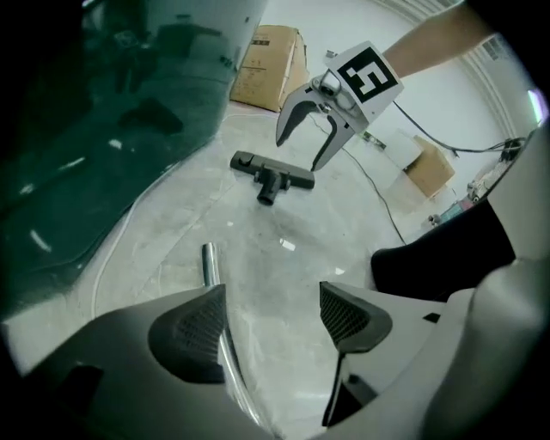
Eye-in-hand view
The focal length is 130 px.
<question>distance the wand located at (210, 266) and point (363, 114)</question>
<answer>308 mm.</answer>
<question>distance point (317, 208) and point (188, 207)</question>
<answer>323 mm.</answer>
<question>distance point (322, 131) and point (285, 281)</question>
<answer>1109 mm.</answer>
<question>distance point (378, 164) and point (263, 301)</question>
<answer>1427 mm.</answer>
